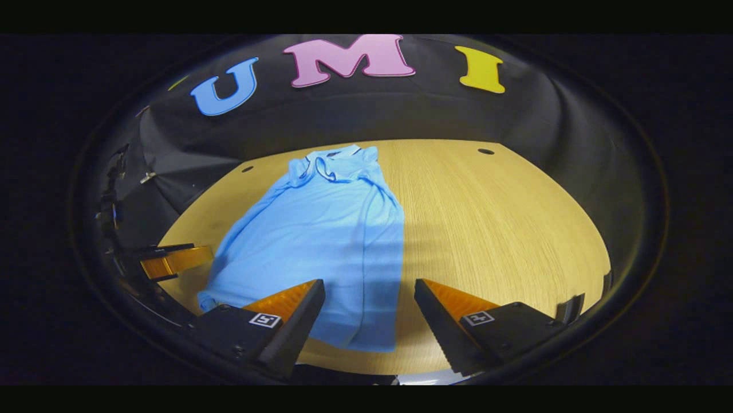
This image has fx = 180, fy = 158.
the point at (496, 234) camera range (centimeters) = 20.9
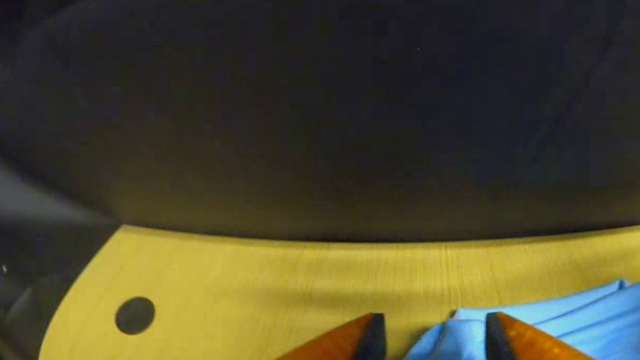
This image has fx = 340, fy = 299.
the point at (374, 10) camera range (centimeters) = 11.6
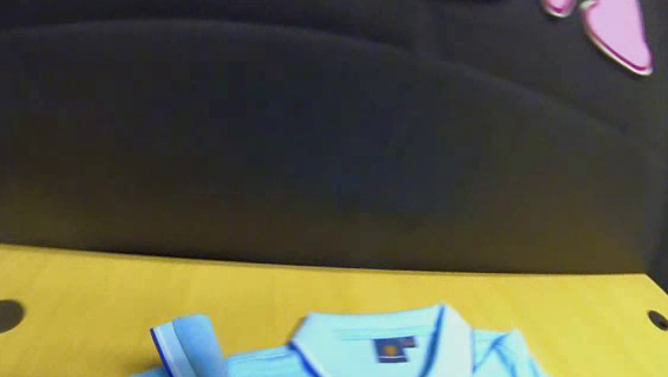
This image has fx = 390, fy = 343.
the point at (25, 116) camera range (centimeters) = 22.8
